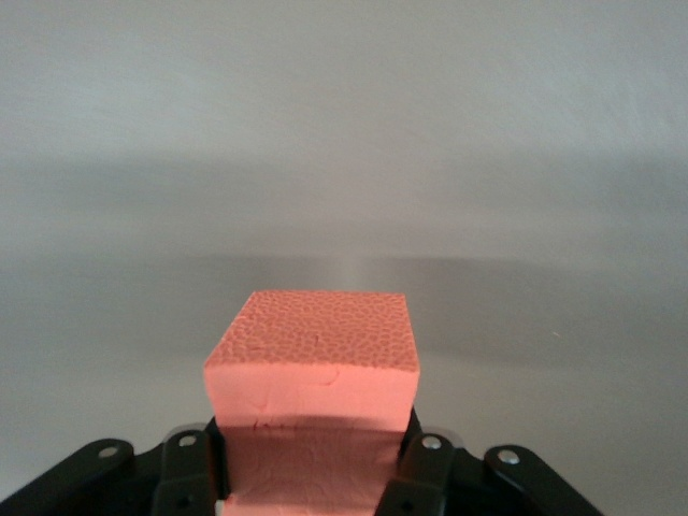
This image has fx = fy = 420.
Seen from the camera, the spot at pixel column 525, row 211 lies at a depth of 9.6 inches.
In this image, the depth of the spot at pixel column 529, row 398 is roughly 10.8 inches.
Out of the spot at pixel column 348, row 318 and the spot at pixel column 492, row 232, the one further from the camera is the spot at pixel column 492, row 232.
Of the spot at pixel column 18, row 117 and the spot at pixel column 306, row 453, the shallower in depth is the spot at pixel column 306, row 453.
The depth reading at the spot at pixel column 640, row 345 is 10.2 inches.
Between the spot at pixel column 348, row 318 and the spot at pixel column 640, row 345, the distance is 8.9 inches.
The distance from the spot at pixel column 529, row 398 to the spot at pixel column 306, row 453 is 8.3 inches.
